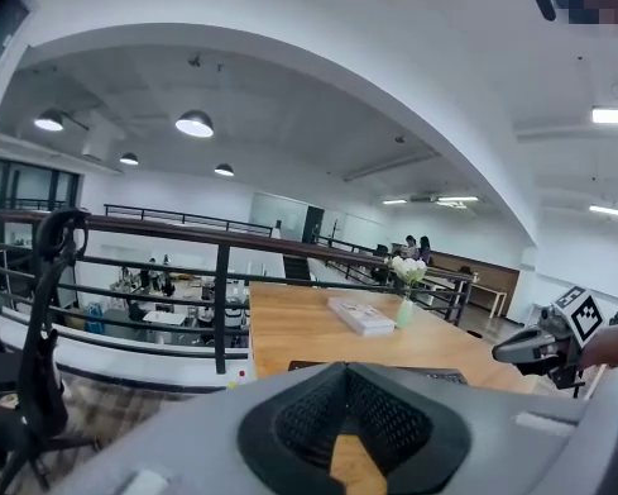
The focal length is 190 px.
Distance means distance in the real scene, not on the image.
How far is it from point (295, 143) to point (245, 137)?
4.753 feet

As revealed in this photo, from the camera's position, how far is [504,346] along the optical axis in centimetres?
17.9

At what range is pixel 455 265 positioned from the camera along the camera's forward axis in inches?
181.70

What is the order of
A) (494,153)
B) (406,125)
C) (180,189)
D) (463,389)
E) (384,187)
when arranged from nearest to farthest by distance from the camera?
1. (463,389)
2. (406,125)
3. (494,153)
4. (180,189)
5. (384,187)

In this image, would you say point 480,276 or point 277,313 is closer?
point 277,313

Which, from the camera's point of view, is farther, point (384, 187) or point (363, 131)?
point (384, 187)

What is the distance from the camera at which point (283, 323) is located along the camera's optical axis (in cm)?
60.8

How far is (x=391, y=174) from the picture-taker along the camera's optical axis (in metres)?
5.16

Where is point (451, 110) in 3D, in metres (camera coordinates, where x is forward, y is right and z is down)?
(1.347, 1.294, -1.395)

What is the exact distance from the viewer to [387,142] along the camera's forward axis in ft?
12.75

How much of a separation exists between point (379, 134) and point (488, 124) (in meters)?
2.39

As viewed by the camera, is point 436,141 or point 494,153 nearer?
point 436,141

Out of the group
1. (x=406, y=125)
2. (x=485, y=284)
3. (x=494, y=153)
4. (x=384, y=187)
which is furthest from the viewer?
(x=384, y=187)

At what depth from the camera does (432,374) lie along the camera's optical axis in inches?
13.24

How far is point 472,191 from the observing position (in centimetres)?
403.2

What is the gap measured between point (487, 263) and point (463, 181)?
93.14 inches

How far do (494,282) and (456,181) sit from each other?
9.715ft

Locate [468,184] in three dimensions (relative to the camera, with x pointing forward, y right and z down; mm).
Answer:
(3896, 4074, -1824)

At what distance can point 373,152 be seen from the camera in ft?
14.96

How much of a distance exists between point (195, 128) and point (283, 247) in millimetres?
2393

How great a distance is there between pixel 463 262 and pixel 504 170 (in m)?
3.57

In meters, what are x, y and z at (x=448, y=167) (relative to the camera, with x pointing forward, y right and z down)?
(3.675, 3.186, -2.016)

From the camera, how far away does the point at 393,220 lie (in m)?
6.66
